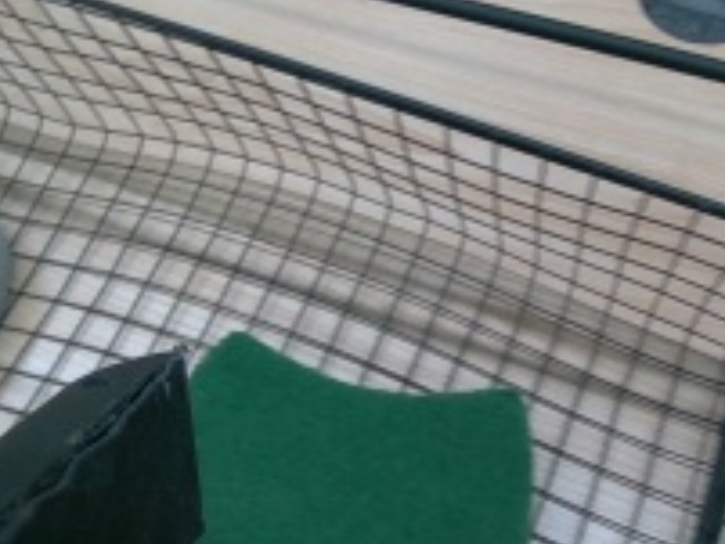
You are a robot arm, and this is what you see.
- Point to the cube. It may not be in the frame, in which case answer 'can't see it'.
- can't see it
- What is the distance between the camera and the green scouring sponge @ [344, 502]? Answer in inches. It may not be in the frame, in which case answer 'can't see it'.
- 7.7 in.
